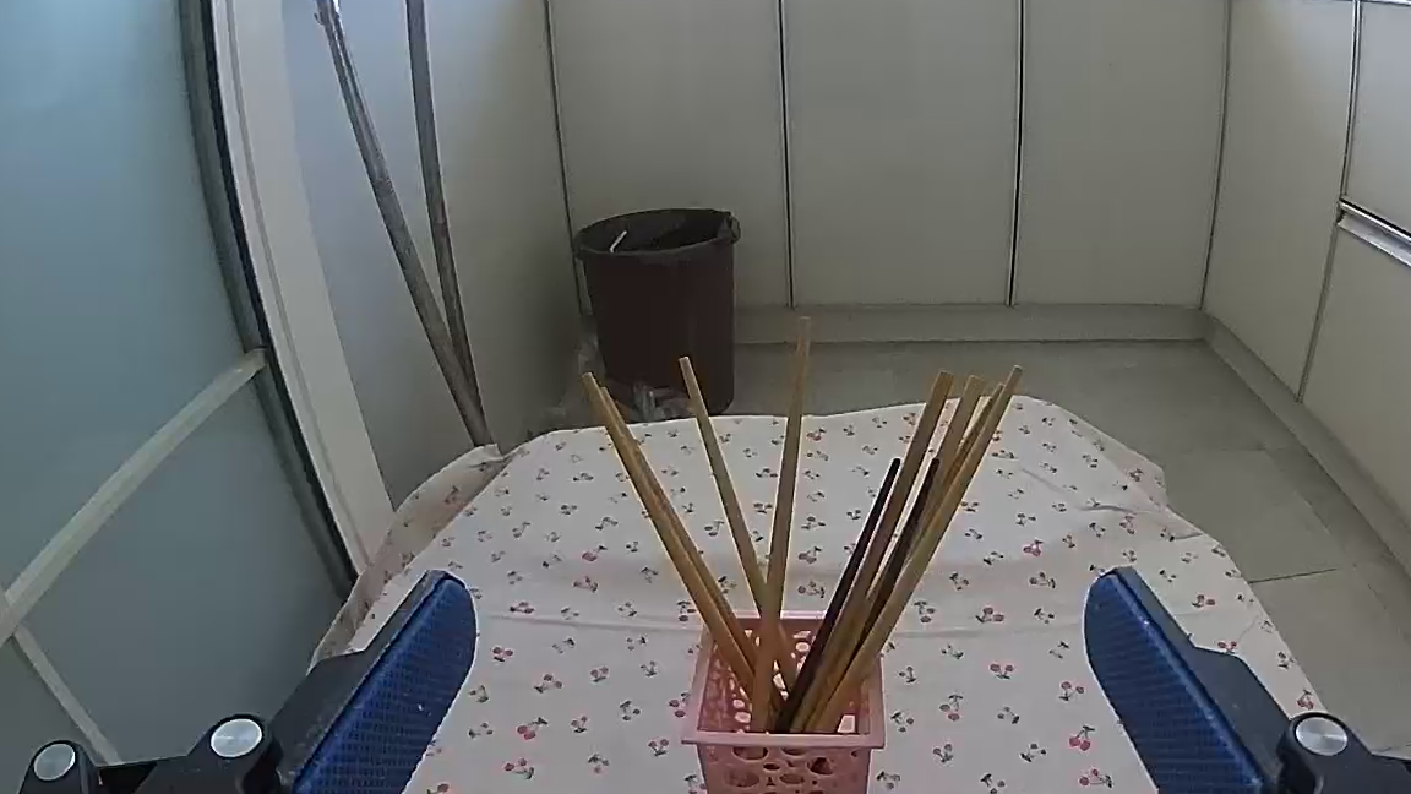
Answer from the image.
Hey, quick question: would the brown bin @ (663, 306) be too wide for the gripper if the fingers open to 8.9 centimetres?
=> yes
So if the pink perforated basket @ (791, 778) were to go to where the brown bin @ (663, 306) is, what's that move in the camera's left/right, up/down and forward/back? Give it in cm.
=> 17.7 centimetres to the left, 25.5 centimetres up and 80.0 centimetres forward
